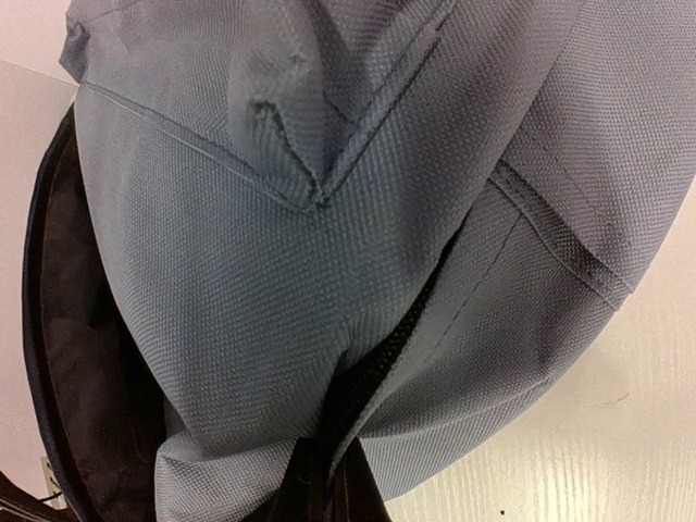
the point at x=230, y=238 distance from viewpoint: 82mm
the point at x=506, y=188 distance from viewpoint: 105mm
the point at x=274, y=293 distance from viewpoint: 76mm
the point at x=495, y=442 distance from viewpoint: 146mm
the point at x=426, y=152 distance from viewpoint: 72mm
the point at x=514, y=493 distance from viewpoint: 137mm
